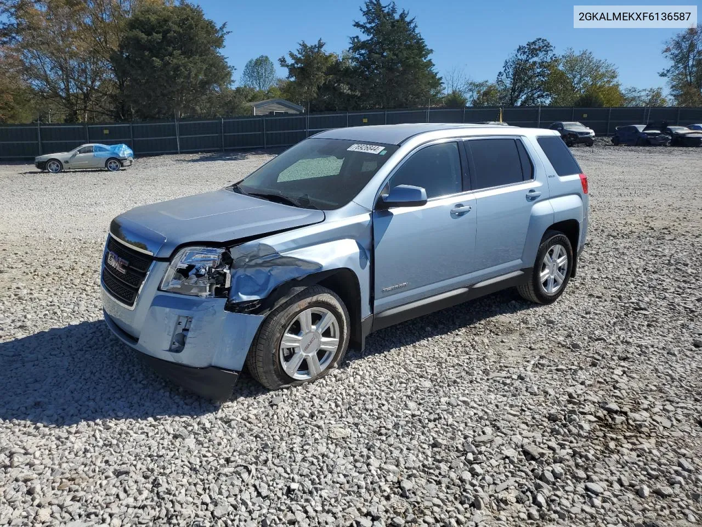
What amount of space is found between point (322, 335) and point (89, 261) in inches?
191

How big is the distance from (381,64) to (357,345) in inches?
1577

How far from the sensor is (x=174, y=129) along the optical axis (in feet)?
105

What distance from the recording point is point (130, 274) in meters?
3.92

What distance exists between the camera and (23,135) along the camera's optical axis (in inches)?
1201

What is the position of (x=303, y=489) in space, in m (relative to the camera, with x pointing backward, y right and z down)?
(-3.03, -0.26, 1.23)

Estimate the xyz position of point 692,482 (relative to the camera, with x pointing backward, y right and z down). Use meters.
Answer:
(-3.09, 1.90, 1.22)

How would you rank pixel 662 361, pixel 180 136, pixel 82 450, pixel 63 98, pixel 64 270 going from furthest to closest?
1. pixel 63 98
2. pixel 180 136
3. pixel 64 270
4. pixel 662 361
5. pixel 82 450

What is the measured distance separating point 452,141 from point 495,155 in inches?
23.3

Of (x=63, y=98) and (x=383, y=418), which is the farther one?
(x=63, y=98)

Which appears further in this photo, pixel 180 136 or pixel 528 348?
pixel 180 136

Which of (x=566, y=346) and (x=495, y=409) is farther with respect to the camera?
(x=566, y=346)

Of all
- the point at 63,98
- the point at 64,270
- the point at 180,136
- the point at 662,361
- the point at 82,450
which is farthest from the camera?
the point at 63,98

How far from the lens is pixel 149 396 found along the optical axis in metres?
3.97

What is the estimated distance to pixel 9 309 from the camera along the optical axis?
5668mm

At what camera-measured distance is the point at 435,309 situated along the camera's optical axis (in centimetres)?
481

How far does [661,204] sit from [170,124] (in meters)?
26.7

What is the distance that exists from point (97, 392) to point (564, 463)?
3.18m

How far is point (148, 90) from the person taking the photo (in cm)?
3766

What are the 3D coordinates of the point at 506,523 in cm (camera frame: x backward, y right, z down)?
(-280, 78, 131)

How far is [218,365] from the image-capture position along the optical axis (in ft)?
11.9

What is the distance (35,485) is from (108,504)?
0.47 meters

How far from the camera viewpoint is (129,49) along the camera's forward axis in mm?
36969
